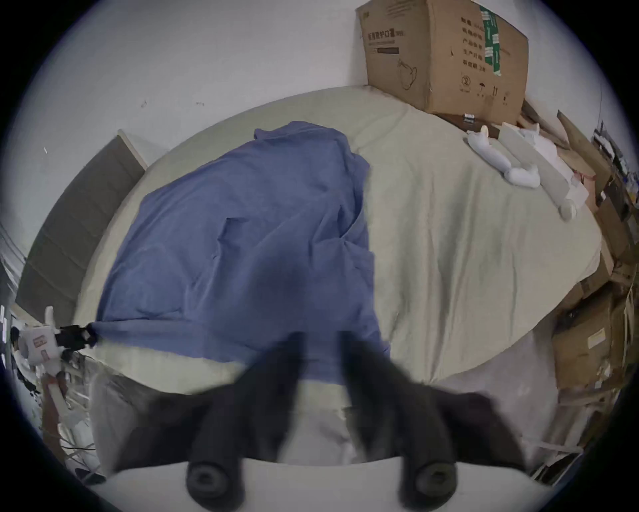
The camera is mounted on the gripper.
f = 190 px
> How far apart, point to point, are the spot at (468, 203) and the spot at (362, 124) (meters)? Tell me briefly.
Looks like 0.322 m.
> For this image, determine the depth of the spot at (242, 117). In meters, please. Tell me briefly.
Maybe 0.684 m.
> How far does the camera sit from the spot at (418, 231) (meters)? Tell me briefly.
0.207 m or so.
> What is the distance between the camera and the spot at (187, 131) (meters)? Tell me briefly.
About 0.786 m.
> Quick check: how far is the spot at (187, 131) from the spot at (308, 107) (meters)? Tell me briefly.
roughly 0.811 m
